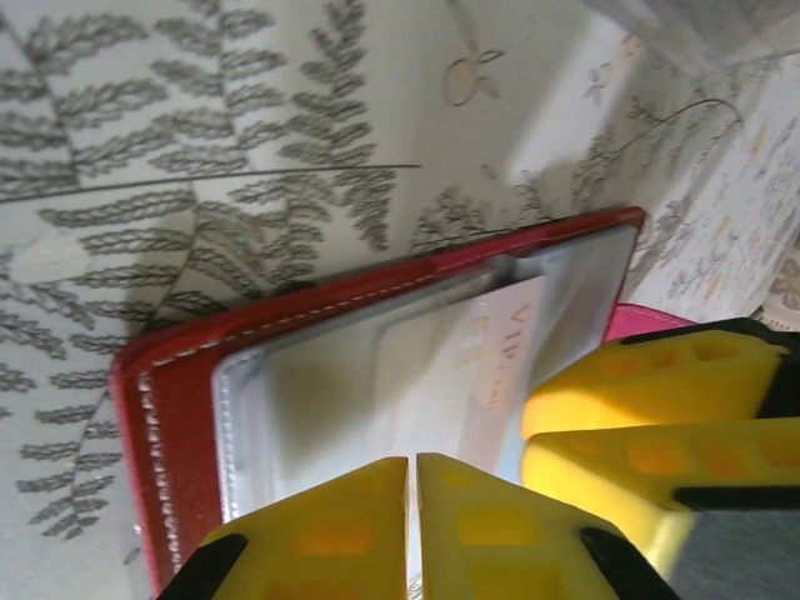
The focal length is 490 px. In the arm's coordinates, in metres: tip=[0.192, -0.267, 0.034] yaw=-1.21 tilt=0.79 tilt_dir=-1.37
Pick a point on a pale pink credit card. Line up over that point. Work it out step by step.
Pale pink credit card: at (506, 344)
Spot straight below the gripper: (371, 444)
Error right in the image: about 0.046 m
Error up in the image: about 0.002 m
Image right, in the arm's axes = (cos(yaw), sin(yaw)) = (cos(-1.21), sin(-1.21)) = (0.353, -0.936)
Image up, in the arm's axes = (-sin(yaw), cos(yaw)) = (0.936, 0.353)
Move = error right * image right + error up * image up = 0.046 * (0.353, -0.936) + 0.002 * (0.936, 0.353) = (0.018, -0.042) m
Goal = tip + move = (0.192, -0.267) + (0.018, -0.042) = (0.210, -0.309) m
Length of the move = sqrt(0.018^2 + (-0.042)^2) = 0.046 m
Already lined up (within 0.02 m)? 0.046 >= 0.02, so no
